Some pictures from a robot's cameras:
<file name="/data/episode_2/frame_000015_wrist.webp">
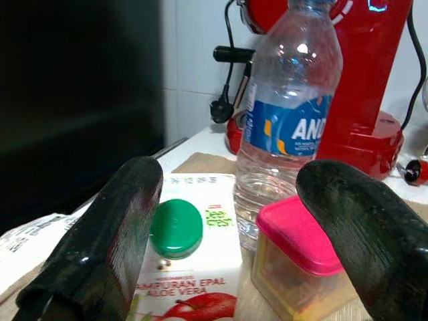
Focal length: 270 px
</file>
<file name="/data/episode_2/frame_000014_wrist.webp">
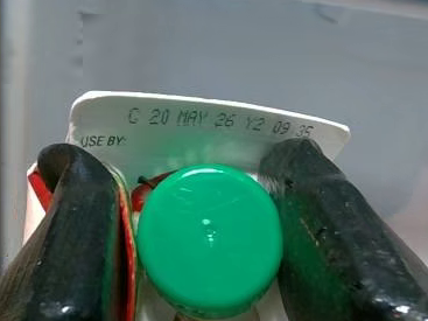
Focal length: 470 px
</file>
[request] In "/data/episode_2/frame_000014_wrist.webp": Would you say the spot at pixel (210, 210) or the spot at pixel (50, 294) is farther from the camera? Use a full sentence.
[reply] Comparing the spot at pixel (210, 210) with the spot at pixel (50, 294), the object at greater depth is the spot at pixel (210, 210).
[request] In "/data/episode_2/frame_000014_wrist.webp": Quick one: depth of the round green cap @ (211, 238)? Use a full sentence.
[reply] The range from the camera to the round green cap @ (211, 238) is 8.5 centimeters.
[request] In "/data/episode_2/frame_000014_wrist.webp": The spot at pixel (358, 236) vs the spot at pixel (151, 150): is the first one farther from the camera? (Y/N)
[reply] N
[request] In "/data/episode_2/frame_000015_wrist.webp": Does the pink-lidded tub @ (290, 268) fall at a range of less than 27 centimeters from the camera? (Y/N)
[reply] Y
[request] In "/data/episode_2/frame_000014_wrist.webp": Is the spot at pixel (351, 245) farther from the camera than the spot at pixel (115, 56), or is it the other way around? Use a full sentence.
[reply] Between the spot at pixel (351, 245) and the spot at pixel (115, 56), the one lying at greater depth is the spot at pixel (115, 56).
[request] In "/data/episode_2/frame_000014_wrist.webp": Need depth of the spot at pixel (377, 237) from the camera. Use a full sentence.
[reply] The spot at pixel (377, 237) is at a depth of 7.0 centimeters.
